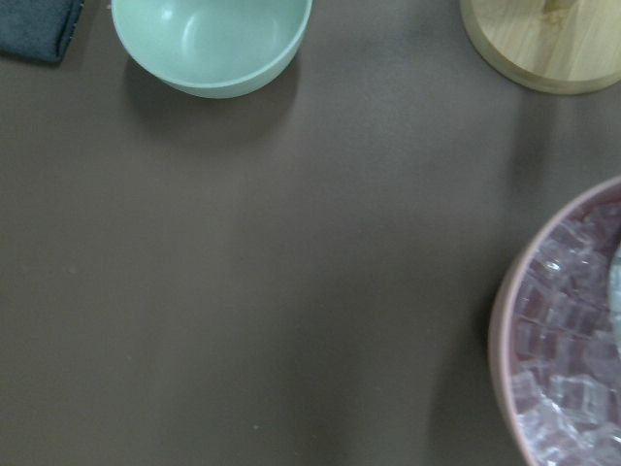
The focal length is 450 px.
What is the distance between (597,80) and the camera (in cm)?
32.8

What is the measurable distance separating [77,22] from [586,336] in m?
0.432

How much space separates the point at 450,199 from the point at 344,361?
0.139m

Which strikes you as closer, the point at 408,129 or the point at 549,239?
the point at 549,239

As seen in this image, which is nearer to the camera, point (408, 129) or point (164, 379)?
point (164, 379)

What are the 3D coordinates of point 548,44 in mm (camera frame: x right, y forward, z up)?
(176, 333, 139)

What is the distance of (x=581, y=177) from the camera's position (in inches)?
12.88

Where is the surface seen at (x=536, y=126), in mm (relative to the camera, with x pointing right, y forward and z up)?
(167, 335, 78)

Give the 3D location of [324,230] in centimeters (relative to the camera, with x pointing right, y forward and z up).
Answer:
(0.9, 32.8, 0.1)

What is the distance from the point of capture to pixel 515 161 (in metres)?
0.331

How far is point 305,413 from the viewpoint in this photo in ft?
1.013

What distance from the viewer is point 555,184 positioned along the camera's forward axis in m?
0.327

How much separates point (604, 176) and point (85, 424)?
0.411 meters

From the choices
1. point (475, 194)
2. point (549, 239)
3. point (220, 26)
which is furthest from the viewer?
point (220, 26)

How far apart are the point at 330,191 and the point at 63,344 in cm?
22.2

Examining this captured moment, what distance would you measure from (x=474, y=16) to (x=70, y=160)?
1.072ft

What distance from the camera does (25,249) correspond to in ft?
1.094

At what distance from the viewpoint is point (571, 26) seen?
33.4 cm

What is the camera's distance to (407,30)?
1.150 ft

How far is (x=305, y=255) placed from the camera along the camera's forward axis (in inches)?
12.82

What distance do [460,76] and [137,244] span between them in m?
0.274

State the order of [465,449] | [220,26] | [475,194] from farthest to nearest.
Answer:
[220,26]
[475,194]
[465,449]
